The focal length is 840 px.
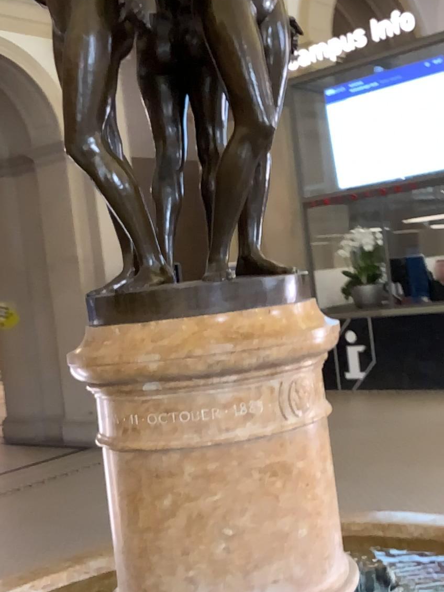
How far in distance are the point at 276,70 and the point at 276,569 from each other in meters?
0.91

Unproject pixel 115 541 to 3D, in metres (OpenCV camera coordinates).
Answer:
(-0.20, 0.46, 1.58)

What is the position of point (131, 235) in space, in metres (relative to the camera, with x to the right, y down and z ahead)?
(-0.17, -0.11, 1.61)

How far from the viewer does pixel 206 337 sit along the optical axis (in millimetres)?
1442

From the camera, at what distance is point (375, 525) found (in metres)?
2.45

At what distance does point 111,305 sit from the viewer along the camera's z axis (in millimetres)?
1559

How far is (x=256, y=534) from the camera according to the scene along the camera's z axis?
1484 millimetres

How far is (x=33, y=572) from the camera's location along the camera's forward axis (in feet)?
7.91

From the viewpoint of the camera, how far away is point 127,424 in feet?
4.99

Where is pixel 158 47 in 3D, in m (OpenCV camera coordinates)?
(-0.13, -0.52, 1.78)

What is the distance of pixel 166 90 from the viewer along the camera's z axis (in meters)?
1.80

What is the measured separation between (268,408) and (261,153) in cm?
47

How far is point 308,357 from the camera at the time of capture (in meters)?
1.53

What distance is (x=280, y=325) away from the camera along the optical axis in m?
1.48
